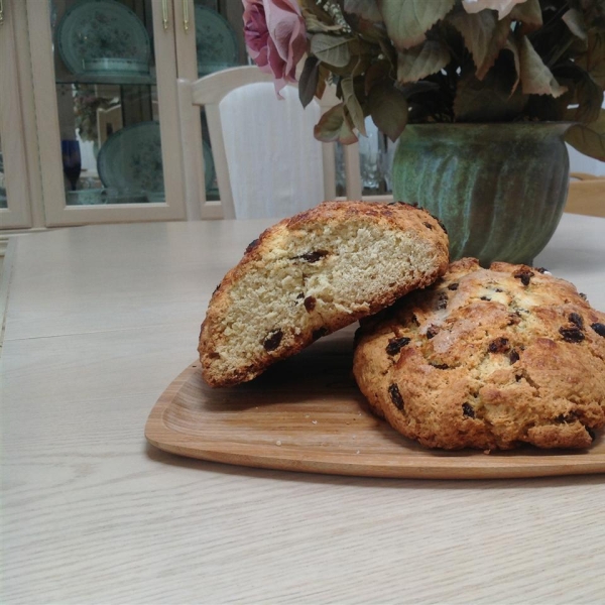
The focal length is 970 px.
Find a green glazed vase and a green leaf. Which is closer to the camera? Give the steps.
Green glazed vase: pixel (487, 185), depth ≈ 109.4 cm
Green leaf: pixel (482, 36), depth ≈ 96.4 cm
Compare the depths: 96.4 < 109.4
Answer: green leaf
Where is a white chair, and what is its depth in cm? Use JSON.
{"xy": [259, 147], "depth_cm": 206.7}
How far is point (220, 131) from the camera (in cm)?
205.0
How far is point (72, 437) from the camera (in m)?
0.765
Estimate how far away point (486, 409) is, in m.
0.714
